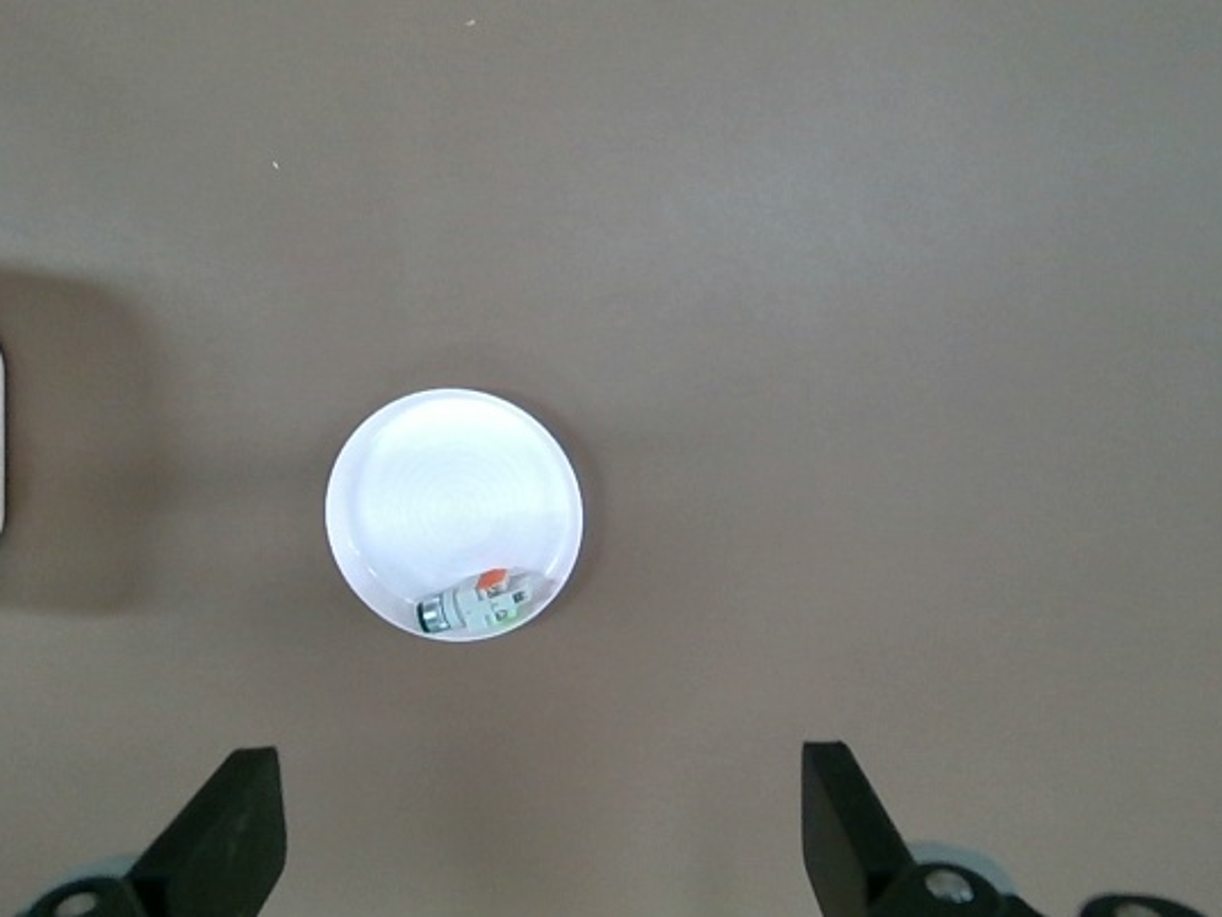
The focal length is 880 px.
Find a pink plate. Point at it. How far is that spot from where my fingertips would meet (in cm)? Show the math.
Where the fingertips would meet: at (543, 761), depth ≈ 16.4 cm
Pink plate: at (438, 481), depth ≈ 63.5 cm
Forward = object depth − fingertip depth = 63.5 − 16.4 = 47.1 cm
Right of the fingertips ≈ -10.7 cm
Down from the fingertips ≈ -3.0 cm
Straight-line distance = √(forward² + right² + down²) = √(47.1² + (-10.7)² + (-3.0)²) = 48.4 cm
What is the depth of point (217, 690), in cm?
67.2
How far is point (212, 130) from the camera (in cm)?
61.0
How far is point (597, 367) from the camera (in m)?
0.626
